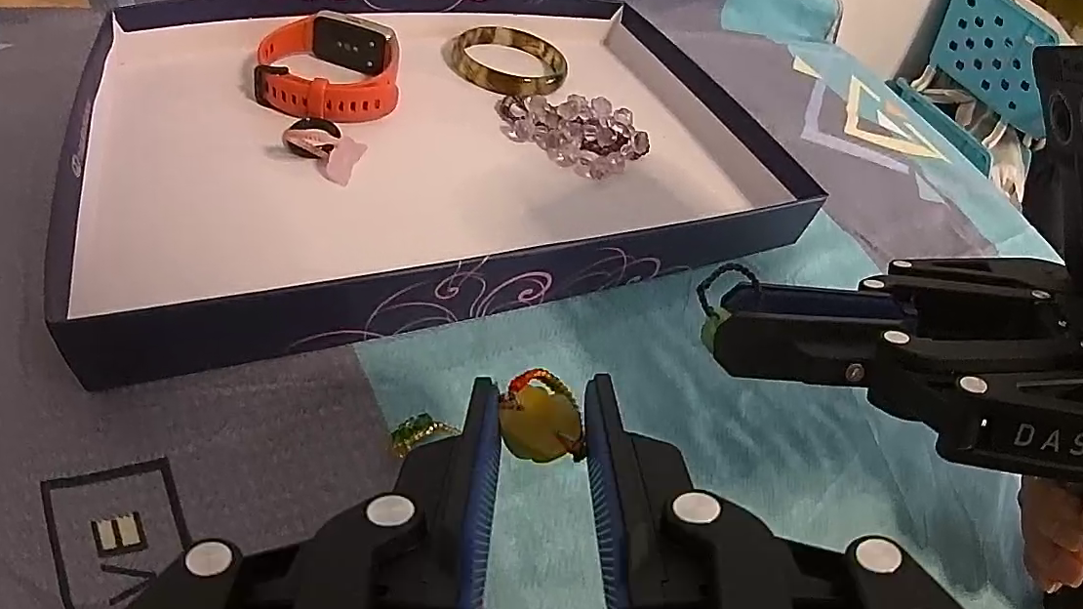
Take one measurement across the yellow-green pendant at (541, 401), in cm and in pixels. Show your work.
Actual size ≈ 2.0 cm
Endpoints: (541, 368), (541, 464)
Size in pixels = 464 - 368 = 96 px
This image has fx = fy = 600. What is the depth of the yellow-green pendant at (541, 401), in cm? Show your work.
Distance = focal length · actual size / size in pixels = 600 · 2.0 / 96 = 12.5 cm
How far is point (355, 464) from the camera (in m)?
0.147
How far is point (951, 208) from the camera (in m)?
0.364
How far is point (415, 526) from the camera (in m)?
0.076
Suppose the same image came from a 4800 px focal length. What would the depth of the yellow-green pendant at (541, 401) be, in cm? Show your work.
Distance = focal length · actual size / size in pixels = 4800 · 2.0 / 96 = 100.0 cm
